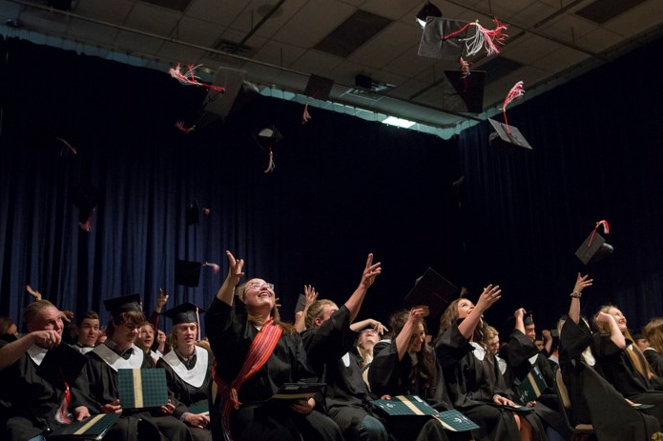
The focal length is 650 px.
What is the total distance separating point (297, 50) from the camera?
863 cm

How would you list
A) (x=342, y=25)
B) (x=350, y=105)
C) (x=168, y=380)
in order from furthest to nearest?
(x=350, y=105) → (x=342, y=25) → (x=168, y=380)

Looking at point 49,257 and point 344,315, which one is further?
point 49,257

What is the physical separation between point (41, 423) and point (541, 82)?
8.51m

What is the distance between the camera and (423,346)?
4387 millimetres

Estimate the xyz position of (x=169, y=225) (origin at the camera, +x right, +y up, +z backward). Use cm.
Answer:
(-196, -6, -780)

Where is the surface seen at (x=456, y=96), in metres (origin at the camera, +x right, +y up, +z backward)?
(1.69, 1.68, -9.07)

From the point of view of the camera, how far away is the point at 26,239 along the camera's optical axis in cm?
679

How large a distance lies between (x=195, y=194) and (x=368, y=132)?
10.4 ft

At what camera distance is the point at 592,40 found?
8.74 m

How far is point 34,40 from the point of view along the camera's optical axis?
26.0 feet

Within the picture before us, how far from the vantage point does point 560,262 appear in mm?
9169

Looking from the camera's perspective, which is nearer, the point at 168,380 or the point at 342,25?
the point at 168,380

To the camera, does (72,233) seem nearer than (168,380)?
No

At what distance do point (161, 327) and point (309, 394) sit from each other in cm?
442

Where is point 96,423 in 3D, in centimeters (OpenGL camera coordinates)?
(-116, -101, -313)

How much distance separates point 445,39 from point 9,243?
4.80m

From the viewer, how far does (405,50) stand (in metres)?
8.75

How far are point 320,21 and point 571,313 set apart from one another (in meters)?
4.69

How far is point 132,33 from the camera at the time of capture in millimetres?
7972

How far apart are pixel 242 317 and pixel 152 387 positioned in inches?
31.6

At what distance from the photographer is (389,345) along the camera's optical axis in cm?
409

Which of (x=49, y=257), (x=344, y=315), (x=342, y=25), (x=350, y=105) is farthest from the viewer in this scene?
(x=350, y=105)
